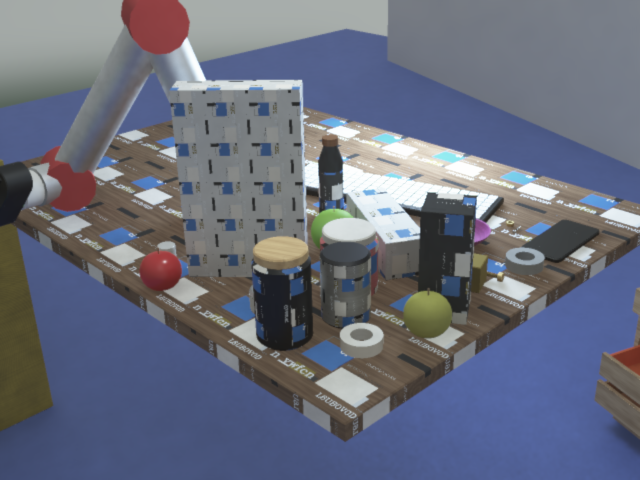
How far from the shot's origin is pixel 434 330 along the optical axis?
3.742 ft

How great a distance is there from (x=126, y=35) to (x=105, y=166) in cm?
53.7

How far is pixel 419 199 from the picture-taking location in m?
1.58

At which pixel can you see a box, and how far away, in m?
(238, 169), 1.264 m

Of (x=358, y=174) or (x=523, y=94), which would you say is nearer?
(x=358, y=174)

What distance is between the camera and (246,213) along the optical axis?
1.30m

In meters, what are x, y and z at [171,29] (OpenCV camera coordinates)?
(-0.238, -0.337, 1.314)

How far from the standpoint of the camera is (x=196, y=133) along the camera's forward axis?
48.88 inches

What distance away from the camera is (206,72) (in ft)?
20.27

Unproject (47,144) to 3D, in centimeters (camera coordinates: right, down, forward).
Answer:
(-158.6, -55.6, 477.8)

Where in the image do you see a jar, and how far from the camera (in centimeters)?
(282, 293), 110.4 centimeters

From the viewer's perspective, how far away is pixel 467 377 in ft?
8.64

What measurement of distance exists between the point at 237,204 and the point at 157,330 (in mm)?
1743

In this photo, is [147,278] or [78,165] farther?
[78,165]

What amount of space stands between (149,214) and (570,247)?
78.0 cm

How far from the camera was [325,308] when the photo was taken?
3.926ft

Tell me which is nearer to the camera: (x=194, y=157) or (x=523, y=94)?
(x=194, y=157)

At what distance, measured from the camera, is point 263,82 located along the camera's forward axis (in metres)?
1.24

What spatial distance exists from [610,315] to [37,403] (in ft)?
6.46
